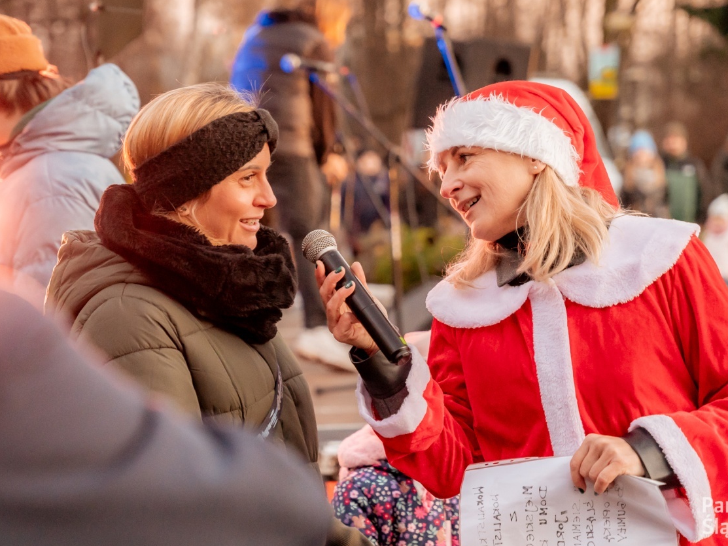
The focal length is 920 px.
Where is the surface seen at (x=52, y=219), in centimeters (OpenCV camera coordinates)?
(-112, -19, 333)

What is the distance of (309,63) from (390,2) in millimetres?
20788

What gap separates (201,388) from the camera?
204 cm

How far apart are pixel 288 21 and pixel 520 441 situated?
509 centimetres

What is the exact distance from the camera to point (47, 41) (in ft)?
60.5

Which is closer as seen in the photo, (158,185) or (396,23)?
(158,185)

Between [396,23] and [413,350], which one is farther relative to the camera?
[396,23]

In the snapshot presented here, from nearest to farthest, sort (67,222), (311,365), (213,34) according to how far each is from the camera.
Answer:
1. (67,222)
2. (213,34)
3. (311,365)

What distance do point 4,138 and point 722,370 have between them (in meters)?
2.68

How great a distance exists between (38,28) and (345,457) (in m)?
15.7

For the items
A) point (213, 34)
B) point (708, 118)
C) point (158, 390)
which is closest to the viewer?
point (158, 390)

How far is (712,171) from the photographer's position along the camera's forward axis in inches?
588

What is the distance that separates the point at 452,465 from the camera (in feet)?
7.42

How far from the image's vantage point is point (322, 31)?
681 cm

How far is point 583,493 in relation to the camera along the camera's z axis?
1958 millimetres

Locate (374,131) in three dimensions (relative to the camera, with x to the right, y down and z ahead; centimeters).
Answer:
(7, -102, 660)

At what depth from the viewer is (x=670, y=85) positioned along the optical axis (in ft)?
133

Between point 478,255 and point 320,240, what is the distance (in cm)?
55

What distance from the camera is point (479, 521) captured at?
2056mm

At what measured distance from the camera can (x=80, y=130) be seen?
11.4ft

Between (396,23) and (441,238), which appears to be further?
(396,23)

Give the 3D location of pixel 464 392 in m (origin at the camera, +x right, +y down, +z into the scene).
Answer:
(0.26, 0.31, 2.41)

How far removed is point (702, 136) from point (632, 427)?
3958 cm
